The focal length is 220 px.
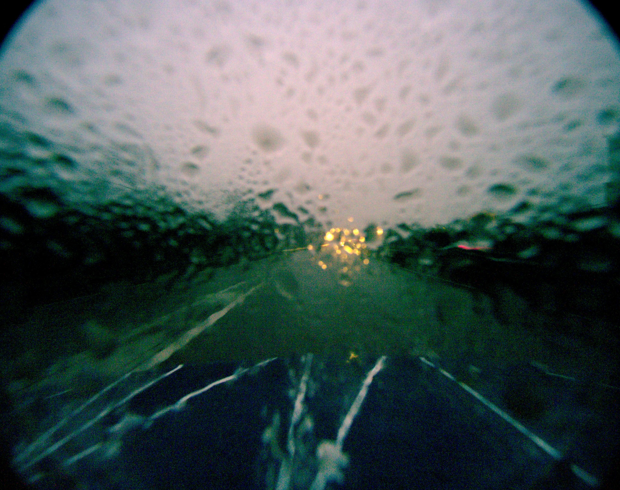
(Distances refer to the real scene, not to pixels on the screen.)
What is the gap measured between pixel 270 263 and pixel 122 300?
44.6ft

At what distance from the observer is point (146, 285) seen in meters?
10.0

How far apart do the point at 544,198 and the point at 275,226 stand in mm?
41906

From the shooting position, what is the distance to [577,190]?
2113 centimetres

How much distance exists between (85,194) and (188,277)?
1485 centimetres

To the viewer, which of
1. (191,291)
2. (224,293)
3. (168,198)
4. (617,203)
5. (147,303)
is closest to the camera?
(147,303)

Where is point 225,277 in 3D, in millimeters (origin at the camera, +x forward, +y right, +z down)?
(11683, -4589, 1630)

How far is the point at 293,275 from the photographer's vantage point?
467 inches

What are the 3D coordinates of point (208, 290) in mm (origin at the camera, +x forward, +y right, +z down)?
(8480, -3981, 1671)

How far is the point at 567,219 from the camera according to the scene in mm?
21907

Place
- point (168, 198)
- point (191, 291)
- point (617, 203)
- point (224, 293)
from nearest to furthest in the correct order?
point (224, 293), point (191, 291), point (168, 198), point (617, 203)

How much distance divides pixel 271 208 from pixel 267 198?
4.04m

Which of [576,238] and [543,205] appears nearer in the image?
[576,238]

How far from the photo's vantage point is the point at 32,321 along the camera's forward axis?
213 inches

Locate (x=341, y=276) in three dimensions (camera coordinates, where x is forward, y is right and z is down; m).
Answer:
(10.92, 1.53, 1.47)

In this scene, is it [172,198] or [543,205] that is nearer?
[172,198]

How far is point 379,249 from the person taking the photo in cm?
2460

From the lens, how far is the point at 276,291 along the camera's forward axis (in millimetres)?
7989

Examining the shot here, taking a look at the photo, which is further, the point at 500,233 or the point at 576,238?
the point at 500,233

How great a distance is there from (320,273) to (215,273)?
7.15 meters

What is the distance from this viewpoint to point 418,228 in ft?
192

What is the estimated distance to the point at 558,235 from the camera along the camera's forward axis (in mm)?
23886

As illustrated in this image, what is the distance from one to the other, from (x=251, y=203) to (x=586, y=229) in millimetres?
55287
